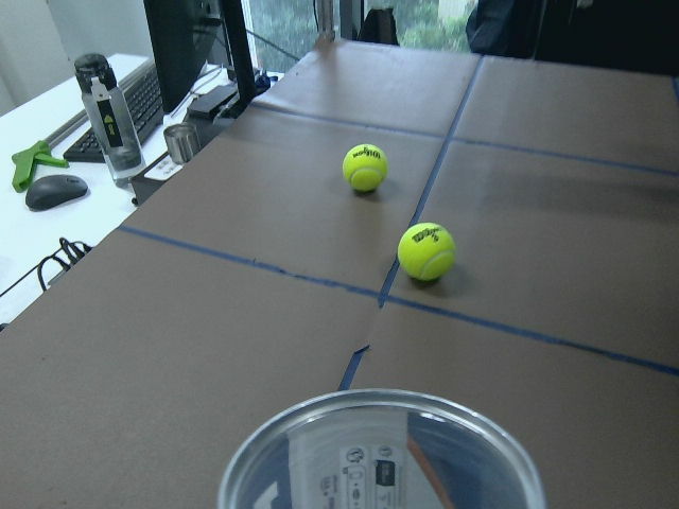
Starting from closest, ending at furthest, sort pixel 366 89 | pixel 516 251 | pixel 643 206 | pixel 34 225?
pixel 516 251, pixel 643 206, pixel 34 225, pixel 366 89

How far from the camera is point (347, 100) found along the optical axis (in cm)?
101.7

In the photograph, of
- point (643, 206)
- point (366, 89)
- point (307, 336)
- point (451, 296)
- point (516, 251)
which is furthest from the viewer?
point (366, 89)

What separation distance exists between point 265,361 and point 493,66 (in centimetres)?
91.8

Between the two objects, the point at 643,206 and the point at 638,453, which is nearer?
the point at 638,453

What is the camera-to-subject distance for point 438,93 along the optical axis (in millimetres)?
1025

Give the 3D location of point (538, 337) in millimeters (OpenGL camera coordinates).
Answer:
(217, -88, -540)

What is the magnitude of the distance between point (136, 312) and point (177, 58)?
0.575 m

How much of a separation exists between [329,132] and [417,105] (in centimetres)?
19.9

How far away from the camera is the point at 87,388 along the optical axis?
508 mm

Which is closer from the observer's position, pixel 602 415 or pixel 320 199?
pixel 602 415

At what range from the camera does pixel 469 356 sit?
20.66 inches

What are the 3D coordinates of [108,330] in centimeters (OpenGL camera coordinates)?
(-26.5, -8.4, -56.6)

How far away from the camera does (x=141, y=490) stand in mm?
427

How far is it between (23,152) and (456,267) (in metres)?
0.973

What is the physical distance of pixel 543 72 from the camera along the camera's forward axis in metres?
1.092

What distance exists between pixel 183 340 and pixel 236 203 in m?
0.268

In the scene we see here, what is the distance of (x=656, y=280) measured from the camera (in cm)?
59.9

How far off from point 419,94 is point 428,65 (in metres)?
0.161

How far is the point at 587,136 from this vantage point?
2.867 feet

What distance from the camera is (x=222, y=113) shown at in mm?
1153

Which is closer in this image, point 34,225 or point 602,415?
point 602,415

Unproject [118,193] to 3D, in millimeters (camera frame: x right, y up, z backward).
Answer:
(-435, 125, -968)
